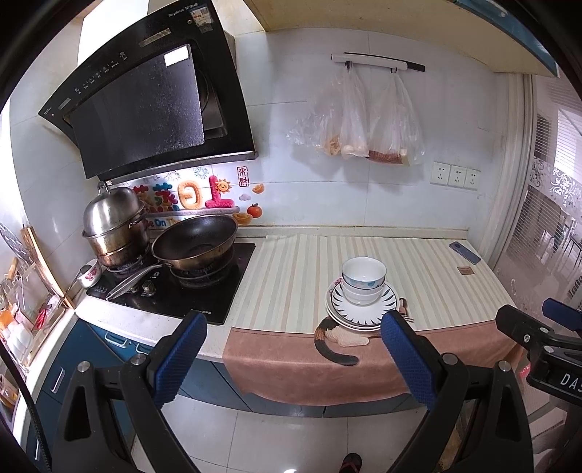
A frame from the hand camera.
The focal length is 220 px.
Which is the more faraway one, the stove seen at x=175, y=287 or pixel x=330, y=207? Pixel x=330, y=207
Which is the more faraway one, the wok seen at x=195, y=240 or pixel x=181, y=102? The wok seen at x=195, y=240
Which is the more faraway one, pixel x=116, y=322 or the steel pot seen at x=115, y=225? The steel pot seen at x=115, y=225
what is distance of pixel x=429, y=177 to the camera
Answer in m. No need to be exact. 0.71 m
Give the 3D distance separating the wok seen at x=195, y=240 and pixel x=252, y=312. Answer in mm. 363 mm
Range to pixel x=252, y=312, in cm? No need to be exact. 59 cm
